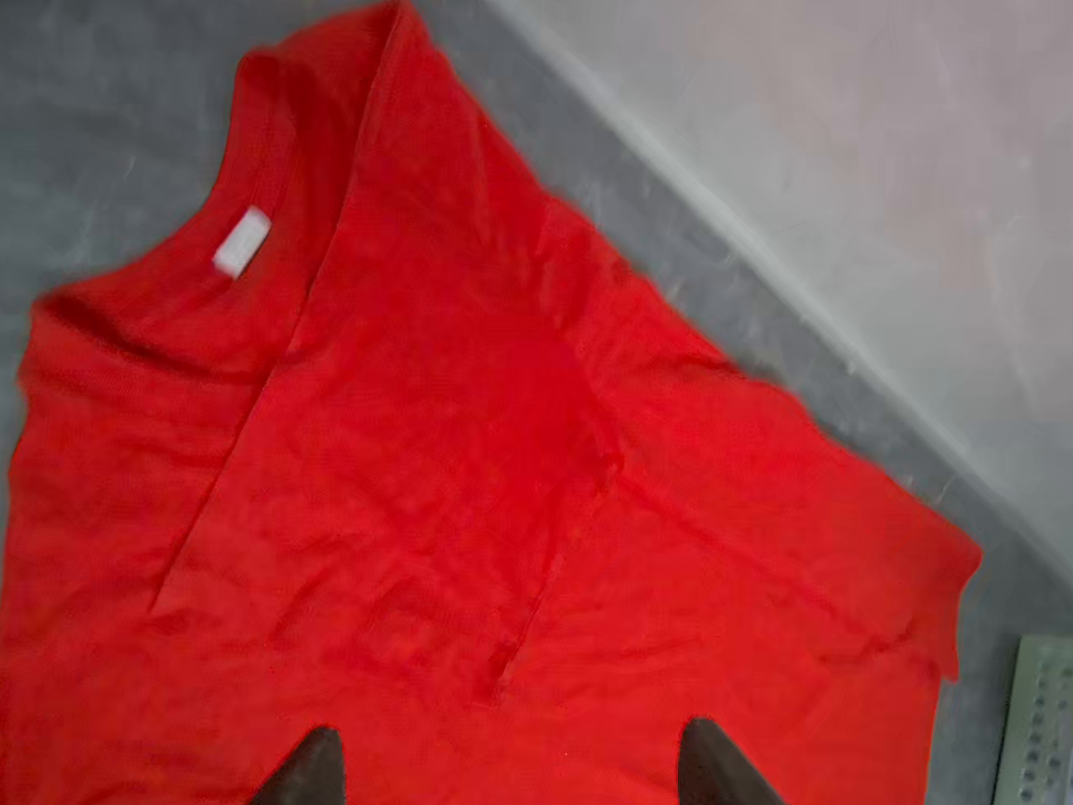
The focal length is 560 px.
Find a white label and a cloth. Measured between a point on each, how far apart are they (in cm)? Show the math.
White label: at (246, 238), depth ≈ 25.1 cm
Cloth: at (406, 494), depth ≈ 27.4 cm
Difference across the image ≈ 12.9 cm
Depth difference = 27.4 − 25.1 = 2.3 cm
Distance = √(difference across the image² + depth difference²) = √(12.9² + 2.3²) = 13.1 cm
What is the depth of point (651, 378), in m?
0.344
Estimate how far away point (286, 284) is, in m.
0.256
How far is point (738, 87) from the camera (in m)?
0.338
